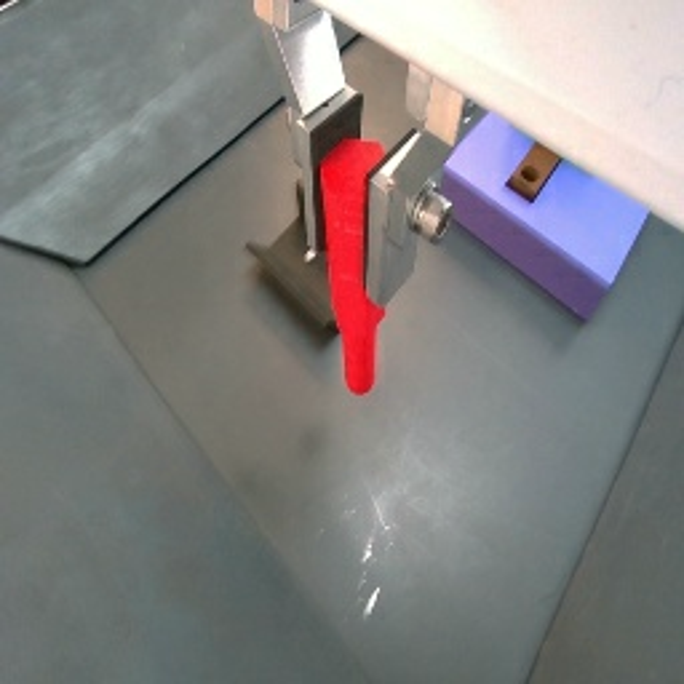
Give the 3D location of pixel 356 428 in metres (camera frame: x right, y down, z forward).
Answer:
(0.022, 0.064, 0.408)

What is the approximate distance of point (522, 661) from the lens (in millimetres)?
327

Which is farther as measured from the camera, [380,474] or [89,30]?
[89,30]

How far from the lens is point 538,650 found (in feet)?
1.083

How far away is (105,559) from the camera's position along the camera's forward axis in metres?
0.277

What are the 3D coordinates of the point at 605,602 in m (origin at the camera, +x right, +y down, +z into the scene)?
(0.209, 0.151, 0.318)

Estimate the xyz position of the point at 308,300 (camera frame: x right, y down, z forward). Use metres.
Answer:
(-0.026, -0.031, 0.427)

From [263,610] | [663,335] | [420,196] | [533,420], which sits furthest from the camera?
[663,335]

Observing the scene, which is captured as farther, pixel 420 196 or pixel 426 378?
pixel 426 378

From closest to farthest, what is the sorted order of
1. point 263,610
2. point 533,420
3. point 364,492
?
point 263,610
point 364,492
point 533,420

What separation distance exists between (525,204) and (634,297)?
15.1 centimetres

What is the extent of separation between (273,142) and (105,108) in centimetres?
20.7

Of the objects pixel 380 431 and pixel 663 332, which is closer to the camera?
pixel 380 431

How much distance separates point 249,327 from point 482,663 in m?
0.319

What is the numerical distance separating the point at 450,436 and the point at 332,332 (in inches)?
5.73

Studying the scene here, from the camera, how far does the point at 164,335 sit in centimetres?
45.5

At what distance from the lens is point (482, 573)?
353mm

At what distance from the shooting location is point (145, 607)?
0.882ft

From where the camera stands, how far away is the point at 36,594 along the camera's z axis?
24.1 centimetres

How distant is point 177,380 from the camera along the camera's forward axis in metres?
0.434

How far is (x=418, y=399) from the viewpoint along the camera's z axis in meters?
0.419

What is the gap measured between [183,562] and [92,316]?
25.1 centimetres

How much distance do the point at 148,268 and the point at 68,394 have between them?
0.167 metres
